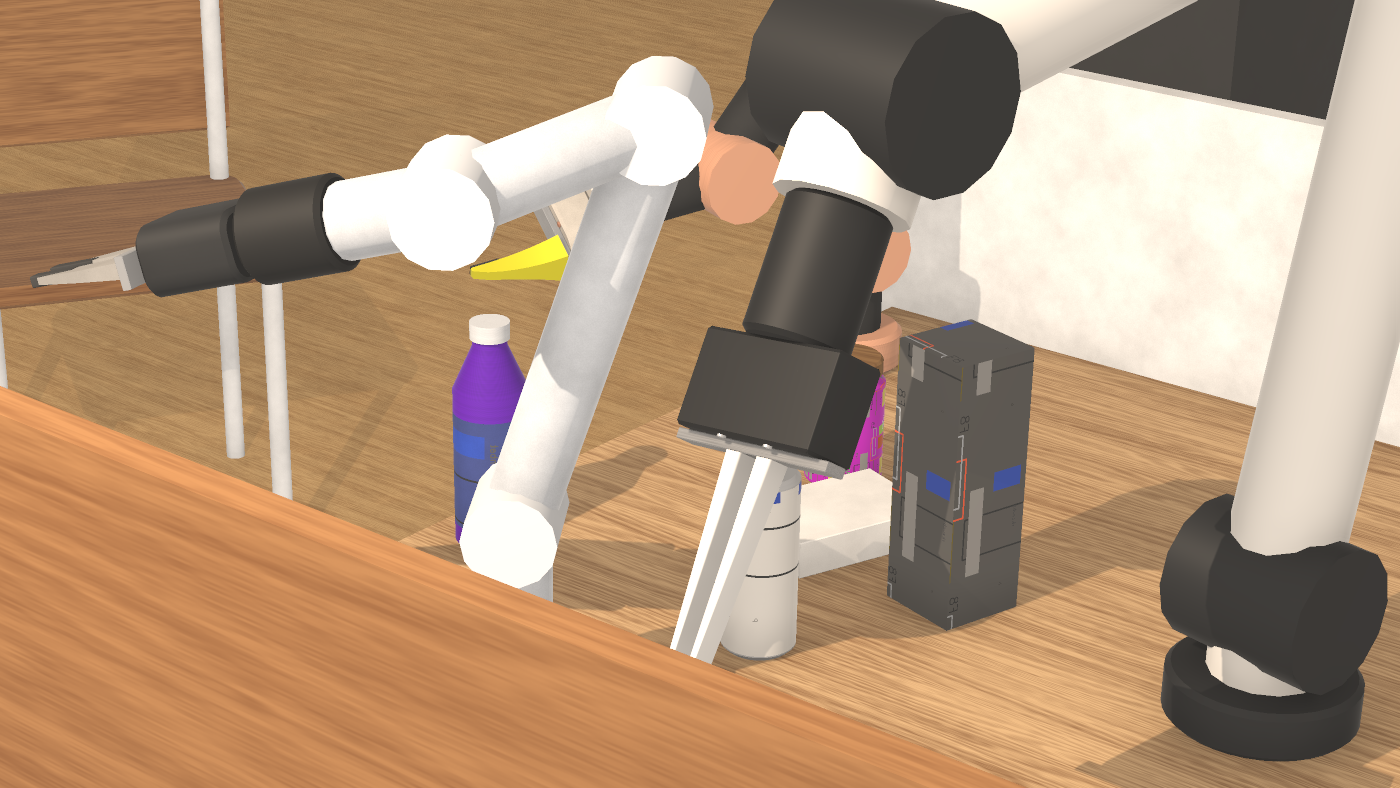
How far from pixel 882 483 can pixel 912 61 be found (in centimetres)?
71.6

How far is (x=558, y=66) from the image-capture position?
6.18 metres

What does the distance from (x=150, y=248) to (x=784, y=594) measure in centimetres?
50.7

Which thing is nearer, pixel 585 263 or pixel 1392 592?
pixel 585 263

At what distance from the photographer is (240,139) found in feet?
18.32

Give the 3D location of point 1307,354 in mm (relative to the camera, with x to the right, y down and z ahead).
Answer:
(381, -25, 1594)

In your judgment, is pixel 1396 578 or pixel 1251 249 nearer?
pixel 1396 578

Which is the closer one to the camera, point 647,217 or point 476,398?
point 647,217

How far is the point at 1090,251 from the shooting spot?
88.59 inches

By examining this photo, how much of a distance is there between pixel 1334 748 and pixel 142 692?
2.850 feet

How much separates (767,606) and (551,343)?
0.30 m

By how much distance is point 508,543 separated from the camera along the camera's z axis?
1571mm

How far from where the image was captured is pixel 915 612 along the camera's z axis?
1828mm

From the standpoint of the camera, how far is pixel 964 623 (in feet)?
5.94

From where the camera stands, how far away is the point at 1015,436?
1778mm

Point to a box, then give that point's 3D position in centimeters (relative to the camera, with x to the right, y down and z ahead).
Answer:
[959,472], at (17.9, 5.4, 175.6)

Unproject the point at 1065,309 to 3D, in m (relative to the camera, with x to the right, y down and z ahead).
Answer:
(0.329, -0.076, 2.285)

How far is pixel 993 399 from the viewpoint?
5.749ft
